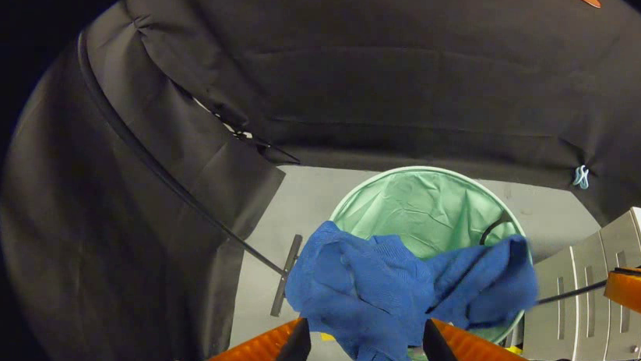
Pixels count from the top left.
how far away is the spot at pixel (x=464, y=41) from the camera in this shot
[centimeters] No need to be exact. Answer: 46
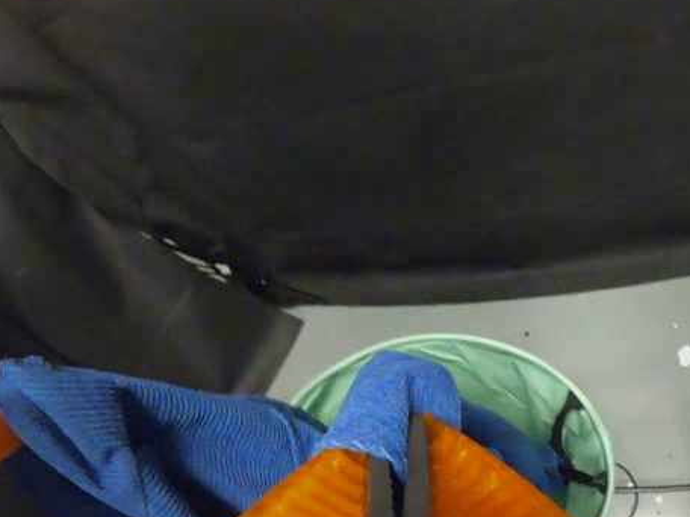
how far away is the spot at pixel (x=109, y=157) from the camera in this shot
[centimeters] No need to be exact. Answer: 86
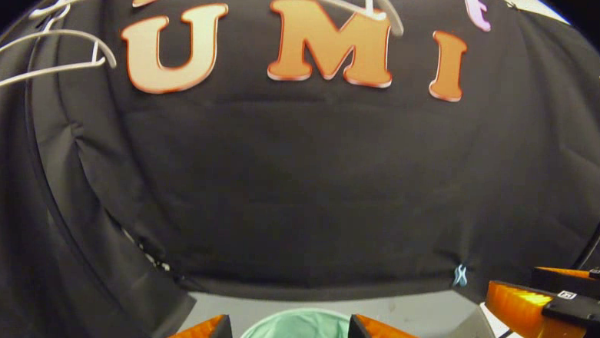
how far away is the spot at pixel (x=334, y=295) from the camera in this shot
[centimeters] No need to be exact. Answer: 97
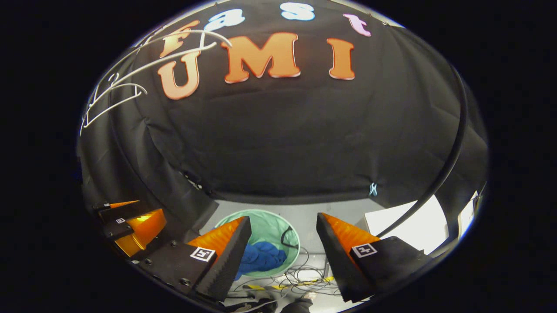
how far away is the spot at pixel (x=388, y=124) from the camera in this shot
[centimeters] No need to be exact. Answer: 67
